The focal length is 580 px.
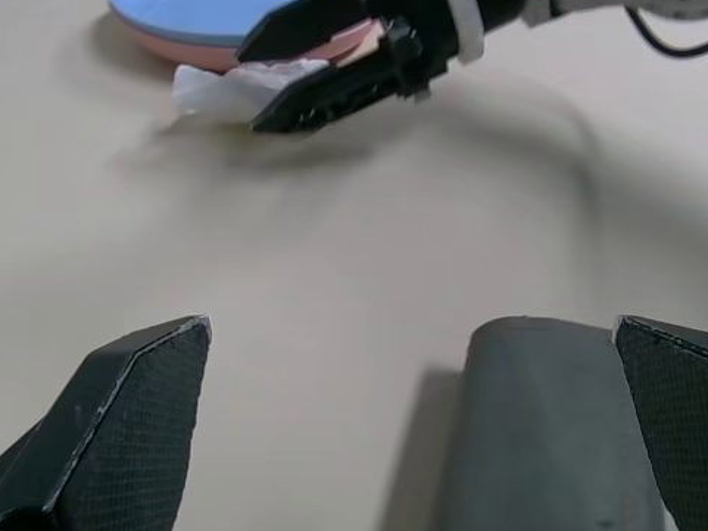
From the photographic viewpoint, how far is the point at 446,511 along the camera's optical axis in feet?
0.49

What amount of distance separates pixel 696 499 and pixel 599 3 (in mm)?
273

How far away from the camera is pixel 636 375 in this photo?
93 millimetres

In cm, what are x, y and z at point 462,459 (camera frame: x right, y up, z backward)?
(3.0, -5.4, -15.9)

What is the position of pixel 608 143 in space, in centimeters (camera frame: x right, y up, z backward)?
(14.4, 6.9, -33.1)

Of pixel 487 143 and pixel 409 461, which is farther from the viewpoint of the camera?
pixel 487 143

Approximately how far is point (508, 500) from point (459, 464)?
16mm

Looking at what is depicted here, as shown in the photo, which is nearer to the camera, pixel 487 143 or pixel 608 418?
pixel 608 418

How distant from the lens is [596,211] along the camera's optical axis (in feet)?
0.94

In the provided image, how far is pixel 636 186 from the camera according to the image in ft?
0.99

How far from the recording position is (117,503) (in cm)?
6.6

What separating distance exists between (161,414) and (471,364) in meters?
0.12

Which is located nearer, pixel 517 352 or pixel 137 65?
pixel 517 352

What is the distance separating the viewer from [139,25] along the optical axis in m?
0.38

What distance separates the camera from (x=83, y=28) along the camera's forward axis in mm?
441

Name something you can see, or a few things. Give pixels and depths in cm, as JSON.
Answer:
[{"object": "pink plate", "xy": [175, 50], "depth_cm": 37.5}]

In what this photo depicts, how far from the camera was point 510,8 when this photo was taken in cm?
29.0

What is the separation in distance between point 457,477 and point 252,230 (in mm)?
159
